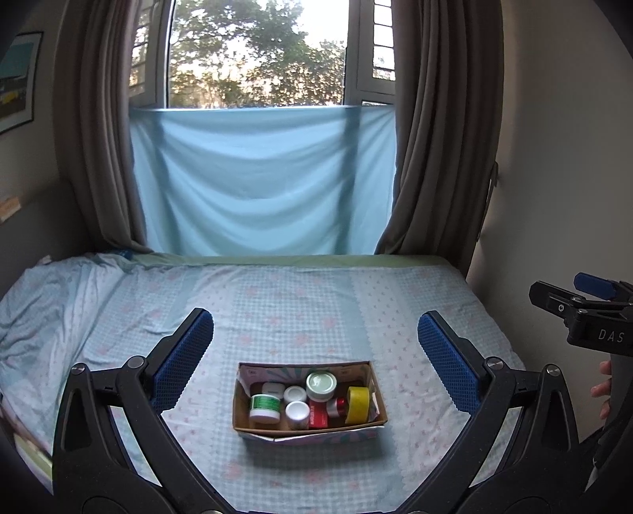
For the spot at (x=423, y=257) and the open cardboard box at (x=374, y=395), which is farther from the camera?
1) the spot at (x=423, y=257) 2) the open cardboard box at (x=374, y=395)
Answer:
1) the spot at (x=423, y=257)
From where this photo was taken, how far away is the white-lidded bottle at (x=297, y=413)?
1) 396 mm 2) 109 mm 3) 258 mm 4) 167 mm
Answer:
1) 396 mm
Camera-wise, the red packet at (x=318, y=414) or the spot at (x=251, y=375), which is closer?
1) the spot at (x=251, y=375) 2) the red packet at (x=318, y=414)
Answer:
2) the red packet at (x=318, y=414)
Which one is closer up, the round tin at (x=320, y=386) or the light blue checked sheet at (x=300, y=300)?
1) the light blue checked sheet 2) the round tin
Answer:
2) the round tin
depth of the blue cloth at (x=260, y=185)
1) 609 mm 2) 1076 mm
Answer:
2) 1076 mm
